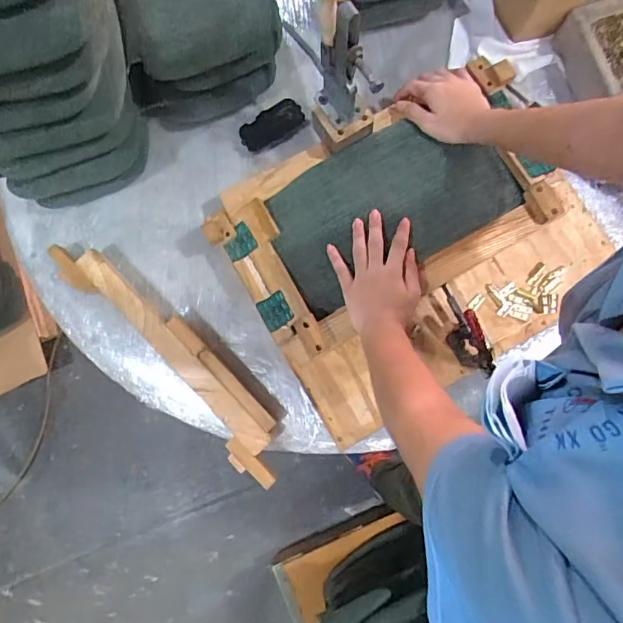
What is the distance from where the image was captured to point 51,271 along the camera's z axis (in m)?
0.775

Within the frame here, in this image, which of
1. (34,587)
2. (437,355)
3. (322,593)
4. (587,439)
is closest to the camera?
(587,439)

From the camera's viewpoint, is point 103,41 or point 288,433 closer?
point 103,41

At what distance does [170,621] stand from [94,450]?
559mm

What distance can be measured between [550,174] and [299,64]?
17.54 inches

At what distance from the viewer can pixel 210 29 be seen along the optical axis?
63.8 cm

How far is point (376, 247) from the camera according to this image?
2.175 ft

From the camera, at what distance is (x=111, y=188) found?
73.5cm

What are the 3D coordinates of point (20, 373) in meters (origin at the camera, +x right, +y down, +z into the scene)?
(-0.913, 0.194, 1.464)

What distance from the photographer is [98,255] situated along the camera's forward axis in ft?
2.405

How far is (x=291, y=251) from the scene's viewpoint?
2.259ft

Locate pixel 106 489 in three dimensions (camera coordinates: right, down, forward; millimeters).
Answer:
(-652, 565, 1483)

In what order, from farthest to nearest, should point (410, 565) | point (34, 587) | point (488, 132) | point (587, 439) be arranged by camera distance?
point (34, 587), point (410, 565), point (488, 132), point (587, 439)

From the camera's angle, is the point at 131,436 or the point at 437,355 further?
the point at 131,436

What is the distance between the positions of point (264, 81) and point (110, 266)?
1.269ft

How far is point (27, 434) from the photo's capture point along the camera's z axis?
4.935 ft

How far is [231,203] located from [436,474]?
1.697ft

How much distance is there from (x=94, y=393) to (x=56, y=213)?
878 millimetres

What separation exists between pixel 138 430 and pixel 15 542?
1.618 feet

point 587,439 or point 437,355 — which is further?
point 437,355

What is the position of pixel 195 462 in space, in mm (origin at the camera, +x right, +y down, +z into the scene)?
(-368, 481, 1483)

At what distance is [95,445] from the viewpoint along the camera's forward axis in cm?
149.0

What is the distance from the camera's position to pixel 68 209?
2.510 feet
